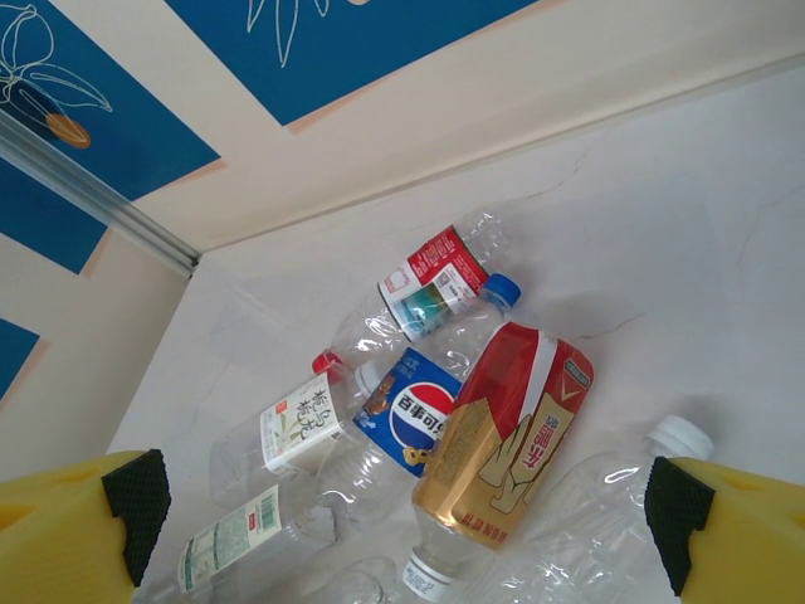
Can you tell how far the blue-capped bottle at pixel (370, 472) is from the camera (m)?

0.422

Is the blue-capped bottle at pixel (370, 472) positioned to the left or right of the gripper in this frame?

left

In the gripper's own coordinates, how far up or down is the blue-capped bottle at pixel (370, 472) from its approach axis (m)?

down 0.247

